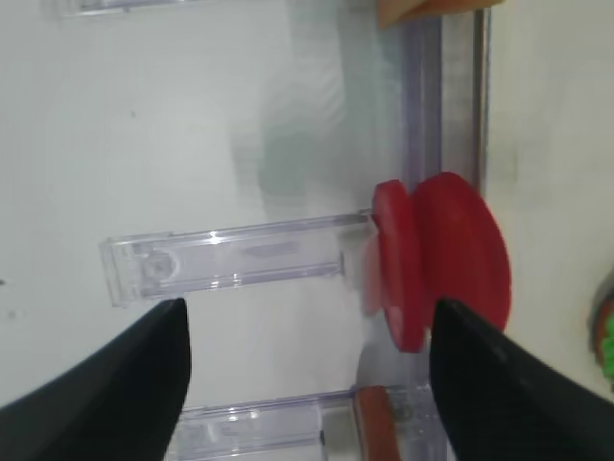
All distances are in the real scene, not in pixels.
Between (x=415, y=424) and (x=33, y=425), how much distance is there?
10.91 inches

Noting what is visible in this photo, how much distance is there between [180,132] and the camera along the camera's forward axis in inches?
9.67

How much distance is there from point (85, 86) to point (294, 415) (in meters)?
0.224

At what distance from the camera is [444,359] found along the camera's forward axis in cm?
10.9

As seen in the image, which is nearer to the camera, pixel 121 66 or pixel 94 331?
pixel 121 66

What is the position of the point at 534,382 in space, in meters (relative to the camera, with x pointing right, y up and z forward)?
(0.038, -0.029, 0.079)

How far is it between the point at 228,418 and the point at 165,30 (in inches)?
8.95

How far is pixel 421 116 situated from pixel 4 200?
0.738 ft

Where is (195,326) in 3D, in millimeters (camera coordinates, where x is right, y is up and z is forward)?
(-66, -68, 276)

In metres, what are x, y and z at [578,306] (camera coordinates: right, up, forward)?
(0.161, -0.058, 0.281)

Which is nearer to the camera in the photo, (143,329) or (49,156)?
(143,329)

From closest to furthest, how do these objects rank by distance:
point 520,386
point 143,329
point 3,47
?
point 520,386
point 143,329
point 3,47

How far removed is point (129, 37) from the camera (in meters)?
0.232

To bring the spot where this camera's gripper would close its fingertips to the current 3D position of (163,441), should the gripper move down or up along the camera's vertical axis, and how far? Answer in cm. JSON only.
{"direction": "down", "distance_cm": 2.2}

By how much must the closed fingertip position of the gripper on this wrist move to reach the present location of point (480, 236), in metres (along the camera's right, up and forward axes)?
(0.068, 0.017, 0.067)

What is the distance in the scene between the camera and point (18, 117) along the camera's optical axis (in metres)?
0.240

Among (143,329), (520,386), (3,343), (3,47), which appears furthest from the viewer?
(3,343)

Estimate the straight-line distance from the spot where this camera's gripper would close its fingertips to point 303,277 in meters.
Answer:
0.150

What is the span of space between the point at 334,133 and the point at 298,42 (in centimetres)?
4.8

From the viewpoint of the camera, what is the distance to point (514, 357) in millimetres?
88

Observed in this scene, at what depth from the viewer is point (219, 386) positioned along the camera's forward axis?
288 mm

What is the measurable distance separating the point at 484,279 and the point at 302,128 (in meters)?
0.117

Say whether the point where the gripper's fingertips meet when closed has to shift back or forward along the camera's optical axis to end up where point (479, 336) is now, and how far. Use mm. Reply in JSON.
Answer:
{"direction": "back", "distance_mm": 26}

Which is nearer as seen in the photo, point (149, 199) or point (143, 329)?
point (143, 329)

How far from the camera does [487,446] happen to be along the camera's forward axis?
8.8 cm

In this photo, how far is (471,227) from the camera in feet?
0.628

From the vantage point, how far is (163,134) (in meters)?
0.245
